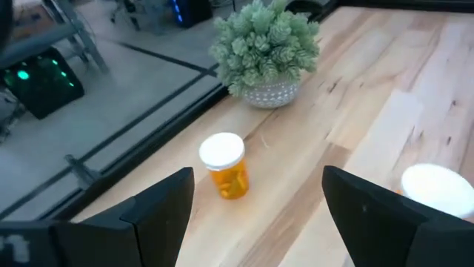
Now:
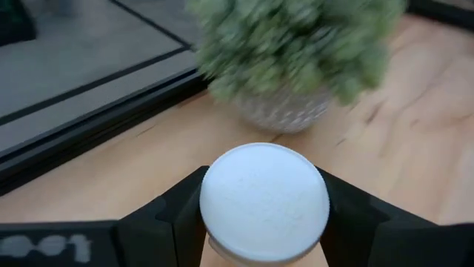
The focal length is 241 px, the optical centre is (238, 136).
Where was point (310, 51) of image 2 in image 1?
[270, 61]
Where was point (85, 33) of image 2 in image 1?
[122, 81]
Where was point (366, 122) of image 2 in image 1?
[329, 91]
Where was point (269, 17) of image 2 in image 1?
[248, 50]
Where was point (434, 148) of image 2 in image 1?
[371, 97]
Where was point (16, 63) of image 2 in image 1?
[77, 117]
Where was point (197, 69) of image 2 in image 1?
[221, 83]
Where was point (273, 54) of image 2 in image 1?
[254, 67]
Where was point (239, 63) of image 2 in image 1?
[240, 75]
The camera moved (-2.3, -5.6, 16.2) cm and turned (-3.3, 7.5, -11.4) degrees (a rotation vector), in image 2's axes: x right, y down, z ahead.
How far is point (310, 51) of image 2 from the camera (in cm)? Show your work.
Same point in image 1: (270, 61)
Lens distortion: small
With the camera's turn undone = (270, 61) rotated by (3.3, -7.5, 11.4) degrees = (254, 51)
Parallax in x = 254 − 310 = -56 px
Pixels from centre = 254 − 238 = 16 px
Depth = (focal length × move right − pixels from centre × move ahead) / parallax = (241 × (-2.3) − 16 × 16.2) / (-56) = (-554.3 − 259.2) / (-56) = -813.5 / (-56) = 14.5 cm
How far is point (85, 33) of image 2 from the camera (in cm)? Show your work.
Same point in image 1: (122, 81)
Lens distortion: small
With the camera's turn undone = (122, 81) rotated by (3.3, -7.5, 11.4) degrees = (94, 34)
Parallax in x = 94 − 85 = 9 px, too small to triangulate
Depth ≈ 178.9 cm
